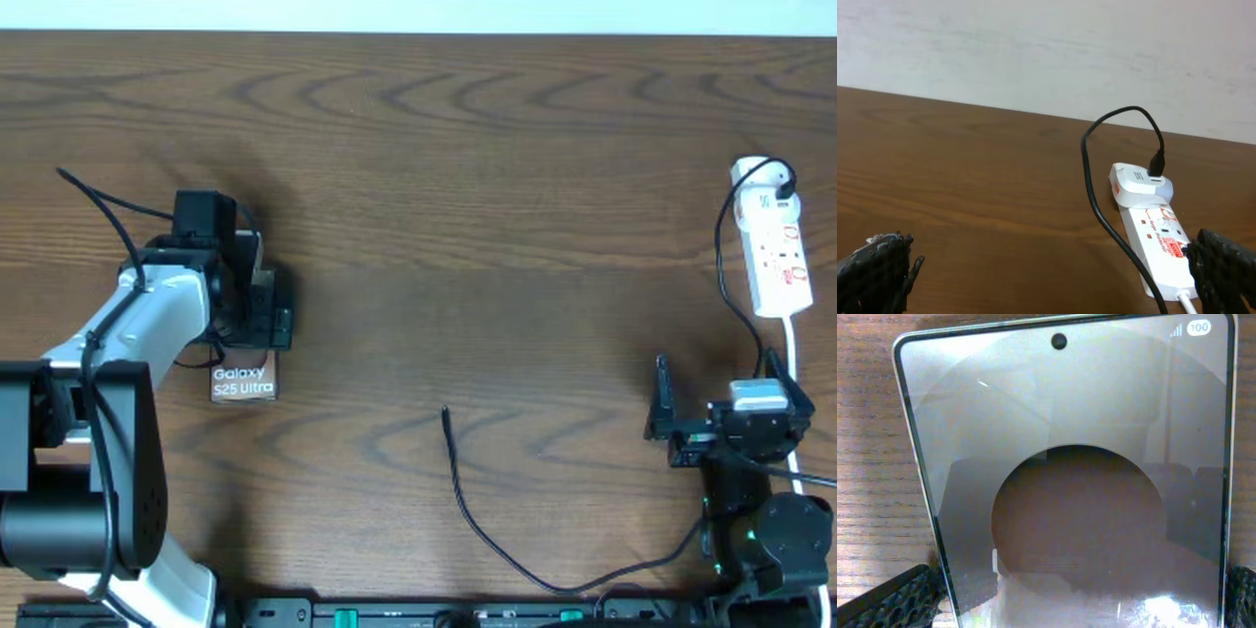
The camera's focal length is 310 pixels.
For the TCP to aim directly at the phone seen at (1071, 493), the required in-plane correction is 0.2 cm to the left and 3.1 cm up.
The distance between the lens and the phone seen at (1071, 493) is 8.3 cm.
